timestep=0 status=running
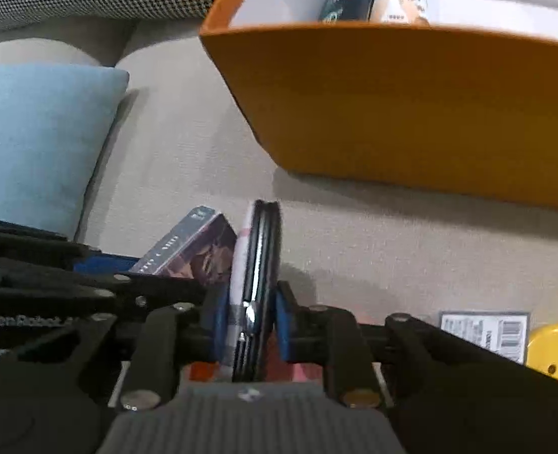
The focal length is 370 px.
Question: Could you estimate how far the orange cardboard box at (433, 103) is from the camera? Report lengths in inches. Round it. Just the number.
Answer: 6

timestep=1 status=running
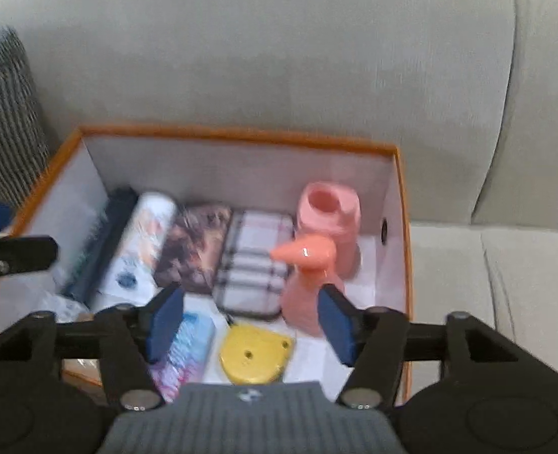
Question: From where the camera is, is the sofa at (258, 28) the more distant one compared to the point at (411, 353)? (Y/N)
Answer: Y.

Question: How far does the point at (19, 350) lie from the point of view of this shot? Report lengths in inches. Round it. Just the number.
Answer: 3

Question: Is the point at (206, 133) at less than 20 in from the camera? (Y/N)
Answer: Y.

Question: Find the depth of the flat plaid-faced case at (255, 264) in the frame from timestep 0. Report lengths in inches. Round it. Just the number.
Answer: 5

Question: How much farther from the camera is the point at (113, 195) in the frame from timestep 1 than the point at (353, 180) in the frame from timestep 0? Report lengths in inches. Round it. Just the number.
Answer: 5

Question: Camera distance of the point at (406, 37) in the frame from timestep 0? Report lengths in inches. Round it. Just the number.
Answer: 5

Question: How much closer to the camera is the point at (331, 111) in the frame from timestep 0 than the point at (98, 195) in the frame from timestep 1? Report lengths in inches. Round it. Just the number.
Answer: 7

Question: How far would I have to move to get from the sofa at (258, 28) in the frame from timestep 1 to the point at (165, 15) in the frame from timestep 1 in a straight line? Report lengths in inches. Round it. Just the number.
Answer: 4

